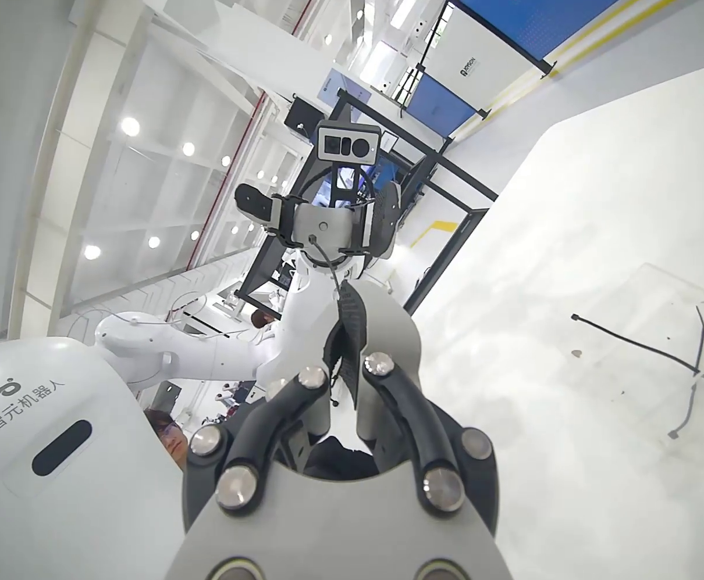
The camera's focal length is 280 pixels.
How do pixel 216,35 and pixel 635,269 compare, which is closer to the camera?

Pixel 635,269

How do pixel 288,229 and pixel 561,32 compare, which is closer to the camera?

Pixel 288,229

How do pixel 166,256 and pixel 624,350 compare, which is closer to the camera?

Pixel 624,350

